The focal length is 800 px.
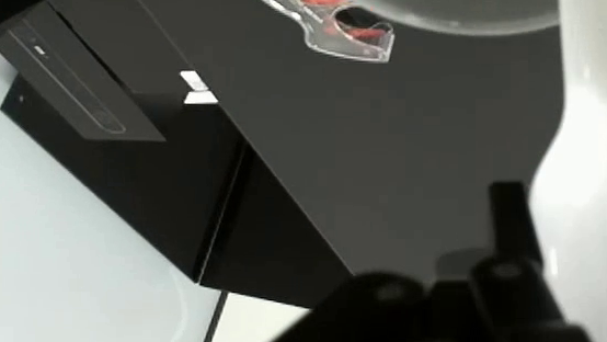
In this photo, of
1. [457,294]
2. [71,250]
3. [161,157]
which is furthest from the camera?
[161,157]

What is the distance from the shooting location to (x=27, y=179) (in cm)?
94.6

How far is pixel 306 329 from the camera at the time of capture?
0.372ft

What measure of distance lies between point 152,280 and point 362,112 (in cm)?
75.4

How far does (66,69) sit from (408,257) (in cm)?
38.1

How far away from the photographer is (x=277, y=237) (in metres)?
1.220

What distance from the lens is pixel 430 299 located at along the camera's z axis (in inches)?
4.97

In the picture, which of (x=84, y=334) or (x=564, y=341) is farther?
(x=84, y=334)

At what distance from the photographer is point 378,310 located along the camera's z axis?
115mm

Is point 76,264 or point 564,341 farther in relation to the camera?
point 76,264

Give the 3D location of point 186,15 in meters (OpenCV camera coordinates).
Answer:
(-0.059, -0.080, 0.430)

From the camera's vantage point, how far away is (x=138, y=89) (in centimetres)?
79.3

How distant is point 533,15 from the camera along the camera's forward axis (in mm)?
161

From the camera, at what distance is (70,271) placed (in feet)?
3.332

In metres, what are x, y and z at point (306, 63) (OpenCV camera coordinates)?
(0.002, -0.058, 0.436)

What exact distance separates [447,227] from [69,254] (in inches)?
23.12

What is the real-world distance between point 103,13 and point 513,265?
62.7 cm

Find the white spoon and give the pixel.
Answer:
(593, 76)
